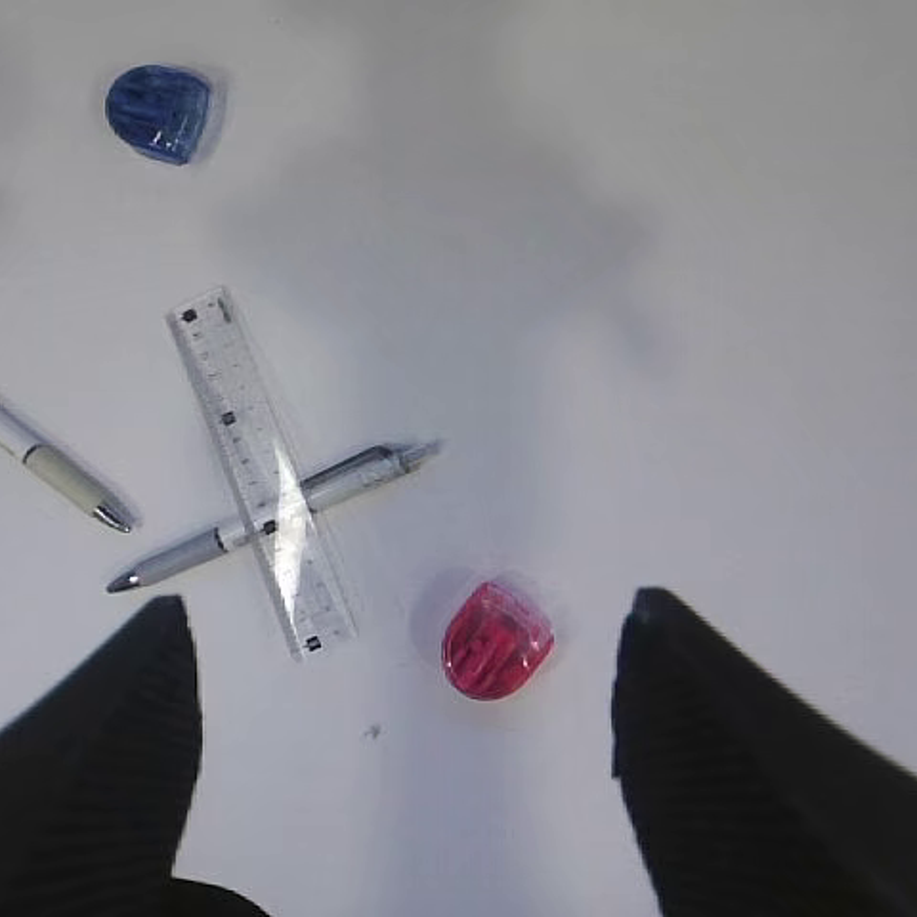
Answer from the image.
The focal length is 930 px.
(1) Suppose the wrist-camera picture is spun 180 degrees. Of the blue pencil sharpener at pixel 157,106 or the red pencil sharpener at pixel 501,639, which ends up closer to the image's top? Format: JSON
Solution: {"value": "the red pencil sharpener"}
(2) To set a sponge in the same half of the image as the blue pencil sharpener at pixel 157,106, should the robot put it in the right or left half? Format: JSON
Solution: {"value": "left"}
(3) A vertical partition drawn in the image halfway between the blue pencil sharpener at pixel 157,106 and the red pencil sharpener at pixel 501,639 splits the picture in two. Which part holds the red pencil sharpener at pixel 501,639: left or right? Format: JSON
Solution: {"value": "right"}
